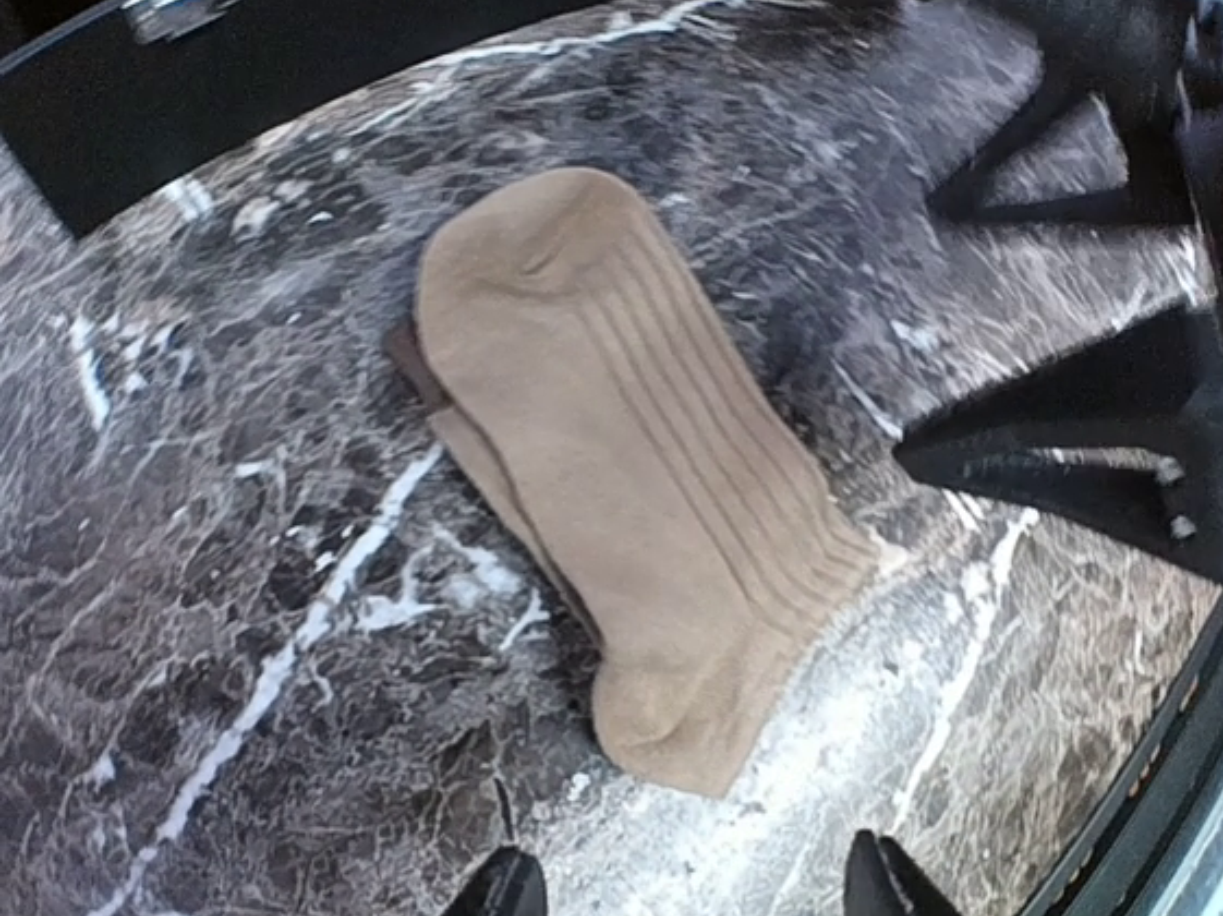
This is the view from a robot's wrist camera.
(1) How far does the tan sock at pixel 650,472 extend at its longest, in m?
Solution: 0.153 m
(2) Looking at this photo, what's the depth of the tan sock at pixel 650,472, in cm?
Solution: 19.9 cm
